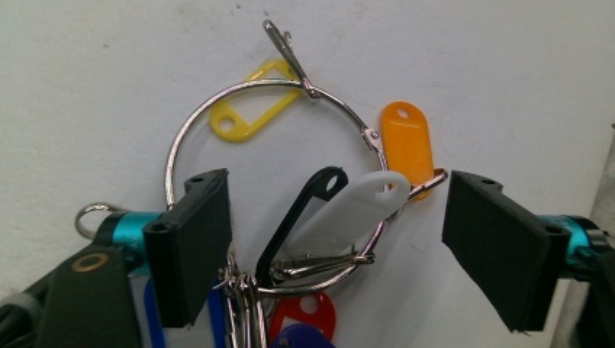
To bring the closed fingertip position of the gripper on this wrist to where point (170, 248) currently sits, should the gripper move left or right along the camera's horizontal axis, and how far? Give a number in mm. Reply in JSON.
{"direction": "left", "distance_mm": 37}

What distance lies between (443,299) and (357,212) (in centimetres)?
6.0

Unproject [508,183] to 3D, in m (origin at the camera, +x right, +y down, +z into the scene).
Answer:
(0.091, 0.004, 0.142)

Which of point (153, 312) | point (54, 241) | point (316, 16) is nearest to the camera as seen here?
point (153, 312)

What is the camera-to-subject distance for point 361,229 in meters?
0.102

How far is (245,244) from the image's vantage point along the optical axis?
0.119m

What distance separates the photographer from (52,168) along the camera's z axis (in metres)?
0.120

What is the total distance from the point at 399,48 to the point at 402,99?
3.0cm

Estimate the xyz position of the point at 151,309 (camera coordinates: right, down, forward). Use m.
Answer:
(-0.046, 0.040, 0.091)

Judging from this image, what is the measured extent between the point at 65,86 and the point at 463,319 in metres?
0.187

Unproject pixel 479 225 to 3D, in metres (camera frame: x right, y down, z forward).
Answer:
(0.044, 0.013, 0.080)

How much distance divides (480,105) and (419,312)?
0.103 meters

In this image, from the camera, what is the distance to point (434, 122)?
0.147m

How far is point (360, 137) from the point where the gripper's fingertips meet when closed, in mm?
38

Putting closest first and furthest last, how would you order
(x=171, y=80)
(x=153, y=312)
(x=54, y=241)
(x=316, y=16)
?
(x=153, y=312) < (x=54, y=241) < (x=171, y=80) < (x=316, y=16)

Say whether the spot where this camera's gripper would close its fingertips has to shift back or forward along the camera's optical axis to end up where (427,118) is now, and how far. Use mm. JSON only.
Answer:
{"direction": "forward", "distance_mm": 34}

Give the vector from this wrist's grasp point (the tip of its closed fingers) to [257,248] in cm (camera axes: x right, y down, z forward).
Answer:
(-2.9, 2.1, 0.6)

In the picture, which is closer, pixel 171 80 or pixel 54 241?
pixel 54 241

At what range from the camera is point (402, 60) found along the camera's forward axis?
157 mm

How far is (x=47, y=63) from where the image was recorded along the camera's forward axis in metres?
0.134

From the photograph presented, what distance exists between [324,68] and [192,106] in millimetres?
63

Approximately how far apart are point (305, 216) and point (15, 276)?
0.333 feet

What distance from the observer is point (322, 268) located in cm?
11.2

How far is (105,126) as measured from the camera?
0.128m

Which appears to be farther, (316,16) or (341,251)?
(316,16)

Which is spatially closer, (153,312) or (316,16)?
(153,312)

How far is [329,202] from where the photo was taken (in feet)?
0.299
